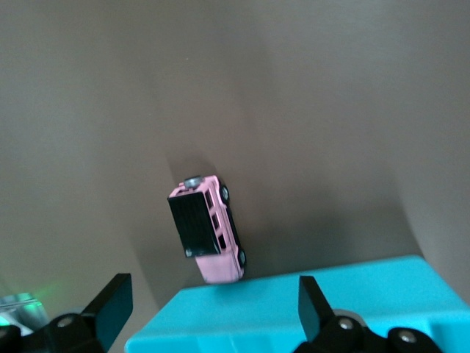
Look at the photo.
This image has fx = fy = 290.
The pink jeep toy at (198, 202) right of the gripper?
no
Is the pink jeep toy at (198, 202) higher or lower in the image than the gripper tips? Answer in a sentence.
In the image, the pink jeep toy at (198, 202) appears higher than the gripper tips.
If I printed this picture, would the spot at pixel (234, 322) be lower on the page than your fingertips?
Yes.
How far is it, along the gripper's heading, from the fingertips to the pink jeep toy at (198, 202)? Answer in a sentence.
The along-axis distance from the fingertips to the pink jeep toy at (198, 202) works out to 12.8 centimeters.
